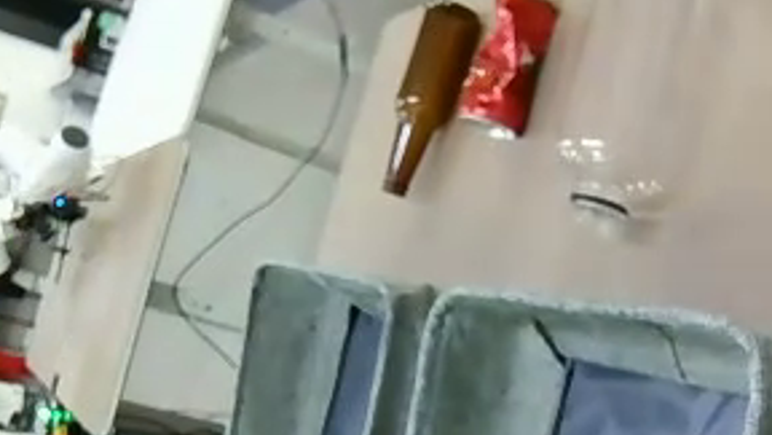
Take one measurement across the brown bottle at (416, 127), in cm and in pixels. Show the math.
Actual size ≈ 19.6 cm
Edges: (394, 195), (458, 7)
Size in pixels = sqrt((458 - 394)^2 + (195 - 7)^2) = 199 px
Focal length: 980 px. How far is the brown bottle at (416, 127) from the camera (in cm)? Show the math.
Distance = focal length * actual size / size in pixels = 980 * 19.6 / 199 = 96.5 cm
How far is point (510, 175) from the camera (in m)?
0.801
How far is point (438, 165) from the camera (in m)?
0.919
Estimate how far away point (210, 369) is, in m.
2.865
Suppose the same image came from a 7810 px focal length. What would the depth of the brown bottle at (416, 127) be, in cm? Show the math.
Distance = focal length * actual size / size in pixels = 7810 * 19.6 / 199 = 769.2 cm
